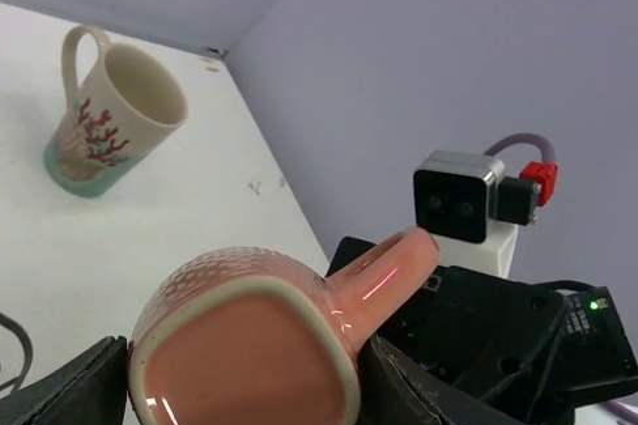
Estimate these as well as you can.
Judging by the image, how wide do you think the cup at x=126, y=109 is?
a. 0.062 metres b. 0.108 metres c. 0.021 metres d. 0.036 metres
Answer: b. 0.108 metres
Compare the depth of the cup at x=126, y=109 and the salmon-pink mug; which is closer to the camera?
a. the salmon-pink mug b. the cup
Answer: a. the salmon-pink mug
